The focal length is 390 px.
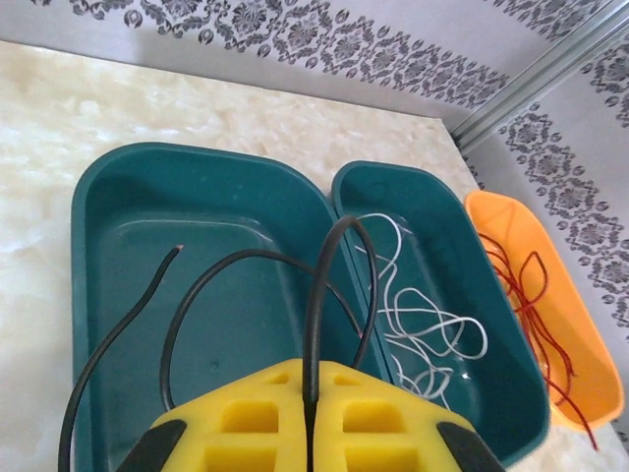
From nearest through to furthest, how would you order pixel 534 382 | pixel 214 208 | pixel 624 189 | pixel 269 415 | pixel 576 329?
pixel 269 415, pixel 214 208, pixel 534 382, pixel 576 329, pixel 624 189

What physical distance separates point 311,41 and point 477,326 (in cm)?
31.7

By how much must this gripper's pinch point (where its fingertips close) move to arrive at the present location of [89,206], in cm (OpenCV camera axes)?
(-11.3, -5.1, 10.4)

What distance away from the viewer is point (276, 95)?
41.3cm

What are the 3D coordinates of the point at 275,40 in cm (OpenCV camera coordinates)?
(-3.0, -18.7, 36.3)

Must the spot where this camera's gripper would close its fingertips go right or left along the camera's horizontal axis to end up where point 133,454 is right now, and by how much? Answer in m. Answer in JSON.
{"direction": "left", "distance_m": 0.026}

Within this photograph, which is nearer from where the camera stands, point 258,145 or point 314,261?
point 314,261

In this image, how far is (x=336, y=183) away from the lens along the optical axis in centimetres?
29.5

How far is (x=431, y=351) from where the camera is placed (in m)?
0.353

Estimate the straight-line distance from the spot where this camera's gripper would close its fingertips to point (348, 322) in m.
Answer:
0.167

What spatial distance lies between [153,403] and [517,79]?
637 mm

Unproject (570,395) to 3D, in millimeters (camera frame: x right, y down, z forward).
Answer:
(280, 166, 407)

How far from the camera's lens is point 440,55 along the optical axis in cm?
47.2

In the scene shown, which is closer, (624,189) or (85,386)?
(85,386)

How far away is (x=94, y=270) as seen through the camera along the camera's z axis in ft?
0.740

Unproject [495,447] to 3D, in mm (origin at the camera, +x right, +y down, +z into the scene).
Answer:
(138, 154, 282)

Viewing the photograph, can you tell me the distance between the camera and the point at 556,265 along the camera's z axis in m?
0.454

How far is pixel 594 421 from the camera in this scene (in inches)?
13.58

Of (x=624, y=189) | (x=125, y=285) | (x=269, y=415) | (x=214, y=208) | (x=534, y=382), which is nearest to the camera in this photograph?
(x=269, y=415)

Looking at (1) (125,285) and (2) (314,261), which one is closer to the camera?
(1) (125,285)

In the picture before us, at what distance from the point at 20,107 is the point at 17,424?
0.653ft

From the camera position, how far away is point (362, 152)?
1.482 feet

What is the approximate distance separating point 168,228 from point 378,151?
0.292 metres

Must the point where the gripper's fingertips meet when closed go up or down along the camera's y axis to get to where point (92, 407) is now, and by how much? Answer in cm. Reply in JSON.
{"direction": "down", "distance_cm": 5.1}

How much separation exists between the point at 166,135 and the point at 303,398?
0.951ft

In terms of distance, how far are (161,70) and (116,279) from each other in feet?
0.672

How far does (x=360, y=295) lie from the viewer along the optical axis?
0.254 m
